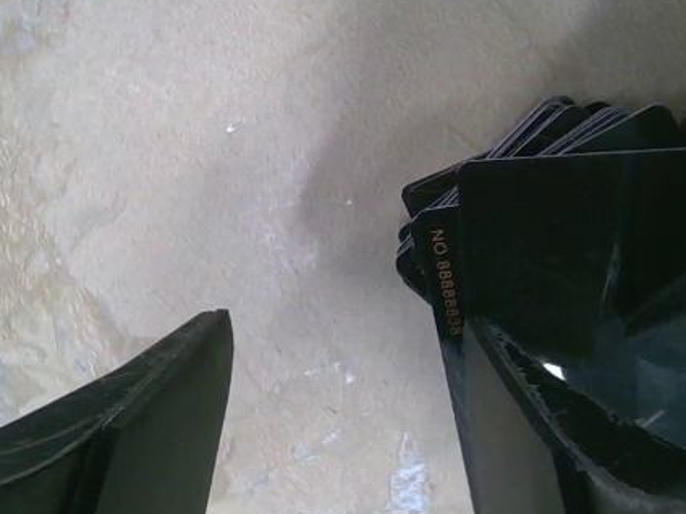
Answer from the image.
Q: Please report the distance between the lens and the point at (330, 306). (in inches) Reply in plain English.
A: From the look of it, the point at (330, 306) is 7.6 inches from the camera.
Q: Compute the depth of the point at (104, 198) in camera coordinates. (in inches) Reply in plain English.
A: The distance from the camera to the point at (104, 198) is 7.7 inches.
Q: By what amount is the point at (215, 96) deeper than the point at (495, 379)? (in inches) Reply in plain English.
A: How much farther the point at (215, 96) is than the point at (495, 379) from the camera: 2.7 inches.
